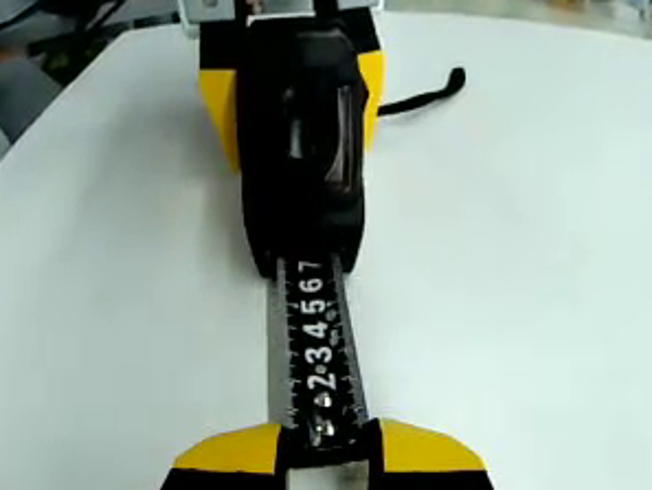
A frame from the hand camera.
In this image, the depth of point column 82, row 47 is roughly 0.95m.
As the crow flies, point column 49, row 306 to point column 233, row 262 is 0.08m.
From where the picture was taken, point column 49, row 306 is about 0.17m away.
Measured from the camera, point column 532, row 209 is 0.21m away.
